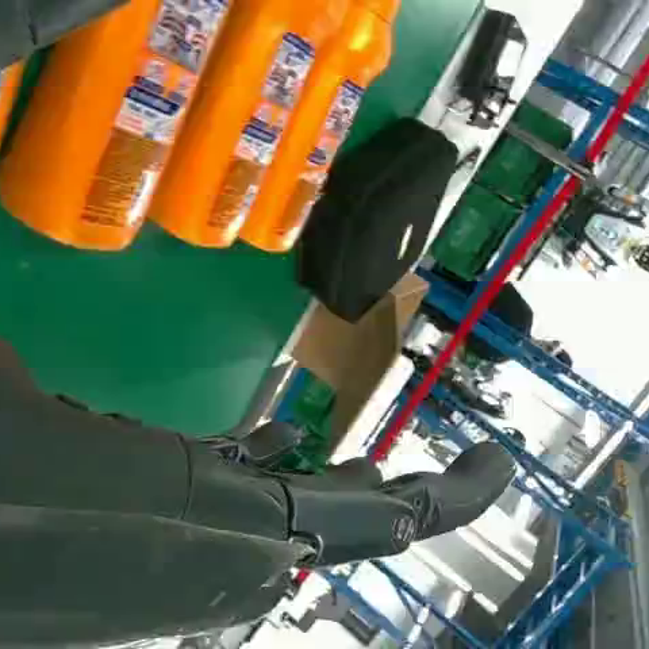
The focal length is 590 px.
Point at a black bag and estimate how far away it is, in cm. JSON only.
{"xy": [363, 242], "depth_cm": 77.5}
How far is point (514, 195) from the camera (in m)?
2.783
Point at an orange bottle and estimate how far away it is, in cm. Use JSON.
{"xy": [275, 33], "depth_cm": 42.1}
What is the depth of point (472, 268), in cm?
299.6
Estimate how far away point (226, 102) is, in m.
0.433
